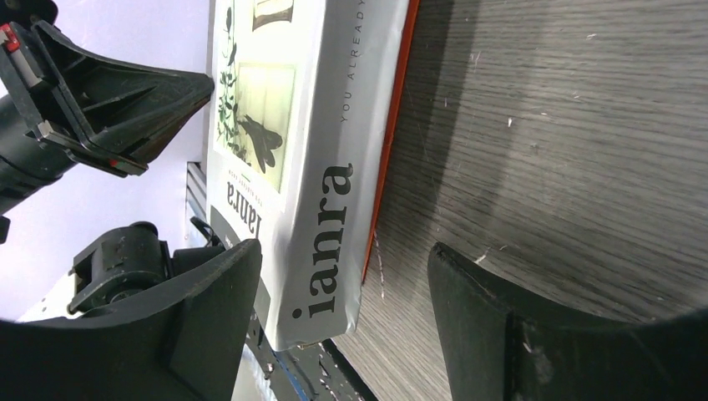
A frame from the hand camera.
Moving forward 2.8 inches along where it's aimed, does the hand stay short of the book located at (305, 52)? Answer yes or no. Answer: no
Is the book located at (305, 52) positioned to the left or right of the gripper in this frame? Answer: left
